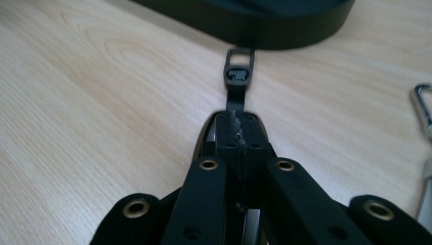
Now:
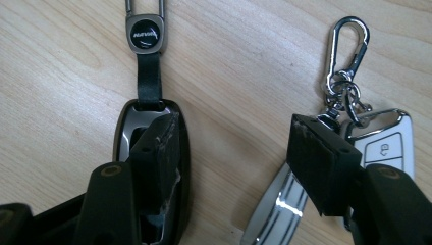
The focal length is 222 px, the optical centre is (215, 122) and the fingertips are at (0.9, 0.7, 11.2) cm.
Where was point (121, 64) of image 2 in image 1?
[212, 96]
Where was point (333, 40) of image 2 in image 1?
[419, 99]
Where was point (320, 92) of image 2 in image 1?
[427, 140]
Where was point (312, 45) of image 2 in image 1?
[400, 104]
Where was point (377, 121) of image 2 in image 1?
out of view
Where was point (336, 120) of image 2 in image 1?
out of view
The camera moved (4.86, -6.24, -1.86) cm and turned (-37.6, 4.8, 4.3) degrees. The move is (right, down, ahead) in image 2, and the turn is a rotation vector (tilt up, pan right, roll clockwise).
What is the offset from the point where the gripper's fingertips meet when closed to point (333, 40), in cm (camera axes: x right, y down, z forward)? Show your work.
Match in image 1: (419, 99)
Lens distortion: small
Without the rotation = (419, 99) rotated by (37.6, -4.8, -4.3) degrees = (446, -100)
Disparity in y = -100 - 40 = -140 px
Pixels from centre = -100 - 122 = -222 px
Depth = (focal length * move down - pixels from centre * move ahead) / disparity = (222 * (-6.24) - (-222) * (-1.86)) / (-140) = (-1385.28 - 412.92) / (-140) = -1798.2 / (-140) = 12.8 cm
Right of the camera = (x - centre x) * depth / focal length = (333 - 215) * 12.8 / 222 = 6.8 cm
Down from the camera = (y - centre y) * depth / focal length = (40 - 122) * 12.8 / 222 = -4.7 cm
From the fingertips = (right, down, depth) - fingertips = (6.8, -4.7, 12.8) - (0.9, 0.7, 11.2) = (5.9, -5.4, 1.6) cm
Is that point where the fingertips would close? no
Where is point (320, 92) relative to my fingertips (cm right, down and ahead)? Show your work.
Match in image 1: (427, 140)
Lens distortion: small
Without the rotation = (427, 140) rotated by (37.6, -4.8, -4.3) degrees = (427, -36)
Disparity in y = -36 - 92 = -128 px
Pixels from centre = -36 - 122 = -158 px
Depth = (focal length * move down - pixels from centre * move ahead) / disparity = (222 * (-6.24) - (-158) * (-1.86)) / (-128) = (-1385.28 - 293.88) / (-128) = -1679.16 / (-128) = 13.1 cm
Right of the camera = (x - centre x) * depth / focal length = (320 - 215) * 13.1 / 222 = 6.2 cm
Down from the camera = (y - centre y) * depth / focal length = (92 - 122) * 13.1 / 222 = -1.8 cm
From the fingertips = (right, down, depth) - fingertips = (6.2, -1.8, 13.1) - (0.9, 0.7, 11.2) = (5.3, -2.5, 1.9) cm
Is that point where the fingertips would close? no
